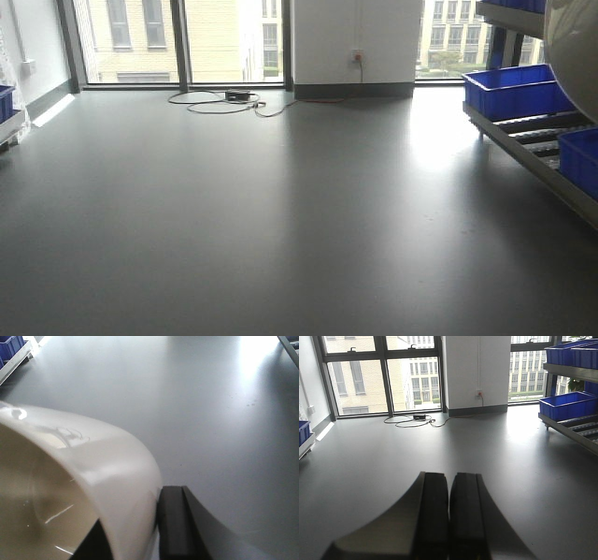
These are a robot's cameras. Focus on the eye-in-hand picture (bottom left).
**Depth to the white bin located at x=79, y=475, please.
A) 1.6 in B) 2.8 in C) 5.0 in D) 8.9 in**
B

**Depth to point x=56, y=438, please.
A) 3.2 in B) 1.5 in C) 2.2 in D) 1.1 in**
A

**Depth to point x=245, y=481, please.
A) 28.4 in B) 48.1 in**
B

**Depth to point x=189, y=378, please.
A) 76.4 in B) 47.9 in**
A

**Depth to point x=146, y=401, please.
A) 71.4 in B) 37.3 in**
A

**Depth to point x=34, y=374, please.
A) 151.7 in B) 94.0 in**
B

